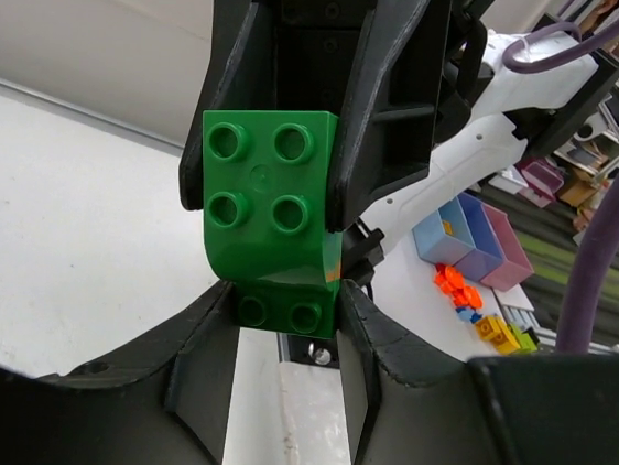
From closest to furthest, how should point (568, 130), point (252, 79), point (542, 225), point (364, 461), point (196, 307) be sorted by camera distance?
point (364, 461), point (196, 307), point (252, 79), point (568, 130), point (542, 225)

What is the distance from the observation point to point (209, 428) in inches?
4.05

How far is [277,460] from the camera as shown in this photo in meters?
0.405

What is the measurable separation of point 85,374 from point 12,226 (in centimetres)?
44.4

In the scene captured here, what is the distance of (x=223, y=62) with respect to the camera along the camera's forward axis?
124mm

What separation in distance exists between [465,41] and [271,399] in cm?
37.0

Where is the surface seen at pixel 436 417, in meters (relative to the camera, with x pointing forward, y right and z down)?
(0.047, 0.014, 0.020)

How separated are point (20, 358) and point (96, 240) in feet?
0.498

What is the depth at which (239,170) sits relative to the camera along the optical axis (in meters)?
0.107

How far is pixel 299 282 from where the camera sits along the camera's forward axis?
11.9 centimetres

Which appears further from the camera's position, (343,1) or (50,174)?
(50,174)

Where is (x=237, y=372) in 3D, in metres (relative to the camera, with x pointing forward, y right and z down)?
(0.447, -0.076, 0.147)

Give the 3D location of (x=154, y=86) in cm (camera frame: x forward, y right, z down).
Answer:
(65.0, -23.5, -22.1)

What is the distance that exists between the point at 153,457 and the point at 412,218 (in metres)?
0.435

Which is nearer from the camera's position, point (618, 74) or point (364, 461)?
point (364, 461)

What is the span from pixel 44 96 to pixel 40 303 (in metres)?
0.354

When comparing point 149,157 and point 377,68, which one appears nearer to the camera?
point 377,68

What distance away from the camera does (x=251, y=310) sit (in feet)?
0.436

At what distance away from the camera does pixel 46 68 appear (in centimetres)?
60.6

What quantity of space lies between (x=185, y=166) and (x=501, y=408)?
0.095 m

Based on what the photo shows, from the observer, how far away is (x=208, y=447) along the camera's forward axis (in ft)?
0.332

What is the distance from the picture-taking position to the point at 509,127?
0.459m

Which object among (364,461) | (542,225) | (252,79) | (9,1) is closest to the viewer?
(364,461)
